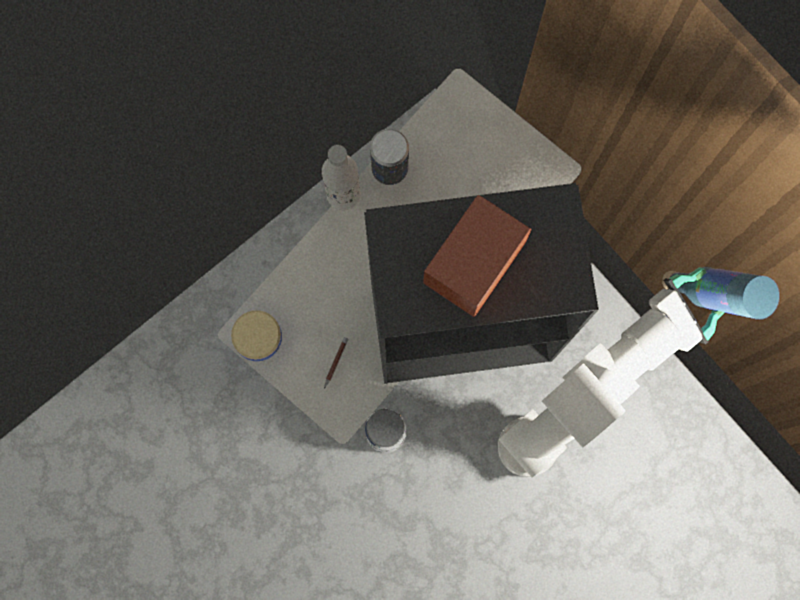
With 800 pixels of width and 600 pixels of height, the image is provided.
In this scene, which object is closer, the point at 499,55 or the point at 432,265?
the point at 432,265

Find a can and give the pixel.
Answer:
(256,335)

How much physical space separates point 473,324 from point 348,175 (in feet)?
1.606

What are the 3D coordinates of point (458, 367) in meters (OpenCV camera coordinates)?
(0.101, 0.116, 2.098)

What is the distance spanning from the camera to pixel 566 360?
210.9 cm

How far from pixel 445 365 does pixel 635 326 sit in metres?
0.431

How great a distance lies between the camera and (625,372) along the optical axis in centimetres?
174.1

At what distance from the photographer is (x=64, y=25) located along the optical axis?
10.171 ft

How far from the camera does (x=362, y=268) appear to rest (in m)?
2.137

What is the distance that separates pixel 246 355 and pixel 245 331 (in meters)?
0.041

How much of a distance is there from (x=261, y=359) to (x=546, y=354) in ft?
1.611

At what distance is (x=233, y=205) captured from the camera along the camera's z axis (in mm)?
3012

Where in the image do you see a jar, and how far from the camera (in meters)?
(385, 430), 1.979 meters

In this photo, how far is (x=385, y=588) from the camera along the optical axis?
2035 mm

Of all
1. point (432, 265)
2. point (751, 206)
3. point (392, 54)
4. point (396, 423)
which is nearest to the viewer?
point (432, 265)

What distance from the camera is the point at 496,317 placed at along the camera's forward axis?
1.614 meters

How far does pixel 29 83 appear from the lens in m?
3.070

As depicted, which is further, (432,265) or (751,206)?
(751,206)

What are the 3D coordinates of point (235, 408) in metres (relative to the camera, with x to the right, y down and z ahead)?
(-0.283, 0.187, 2.091)
